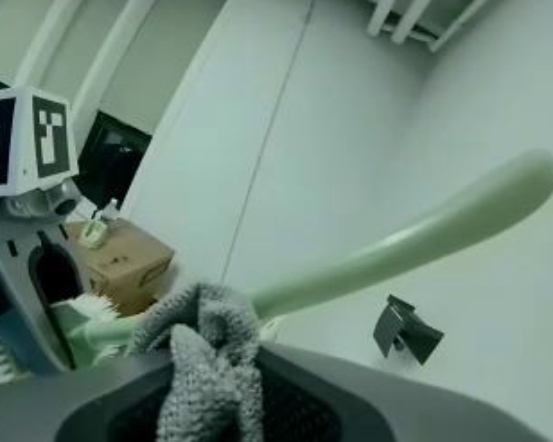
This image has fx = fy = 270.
**Question:** Between pixel <480, 300> and pixel <257, 0>, which is nearer the lens?
**Answer:** pixel <480, 300>

**Question:** How far off is pixel <431, 69> from whoever took this picture in m? No need to be exact.
**Answer:** 1.6

**Question:** Measure how far pixel <38, 53> and pixel <250, 191> are from each other. Report lengths in m. No need to be exact.
**Answer:** 2.5

